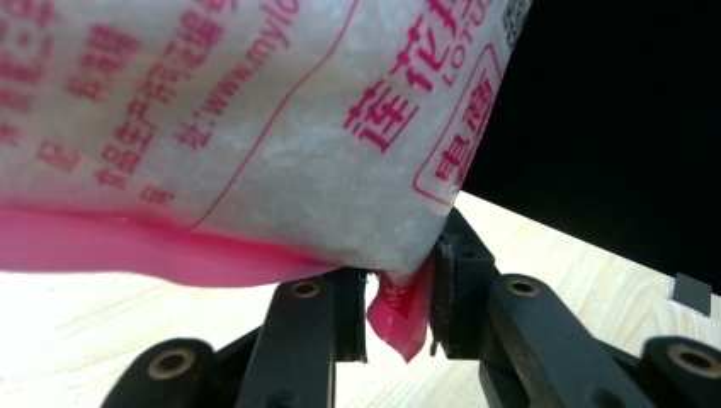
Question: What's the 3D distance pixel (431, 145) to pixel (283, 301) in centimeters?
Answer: approx. 3.9 cm

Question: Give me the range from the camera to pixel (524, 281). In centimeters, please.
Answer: approx. 7.3 cm

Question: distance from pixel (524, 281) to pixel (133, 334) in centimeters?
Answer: approx. 16.4 cm

